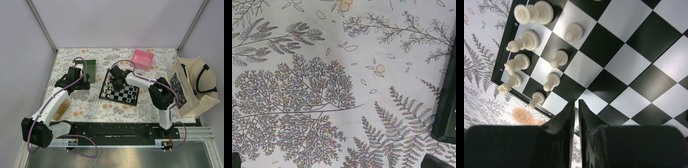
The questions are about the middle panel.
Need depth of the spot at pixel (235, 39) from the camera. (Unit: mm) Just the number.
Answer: 273
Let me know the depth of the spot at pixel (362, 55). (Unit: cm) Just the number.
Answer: 28.1
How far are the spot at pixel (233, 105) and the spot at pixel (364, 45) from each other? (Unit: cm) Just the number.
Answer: 13.0
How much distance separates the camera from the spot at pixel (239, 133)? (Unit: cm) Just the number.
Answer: 27.8
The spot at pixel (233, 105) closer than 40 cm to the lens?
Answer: yes
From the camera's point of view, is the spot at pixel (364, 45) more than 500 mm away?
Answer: no
